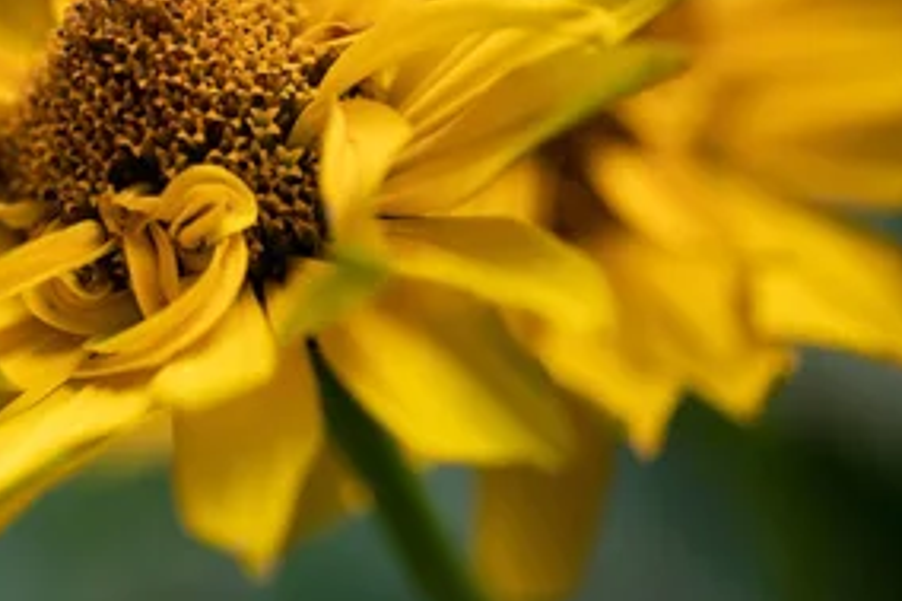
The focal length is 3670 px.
Not the pixel distance, the real one: how far is the yellow daisy-like flower @ (211,119) from the spot at pixel (74,173)?
=> approximately 0.8 cm
Next, the distance between the flower disc floret @ (169,100) and the spot at pixel (500,68).
=> approximately 2.0 cm
In this picture, how far from the camera is the flower disc floret @ (169,100)?
=> approximately 19.8 cm
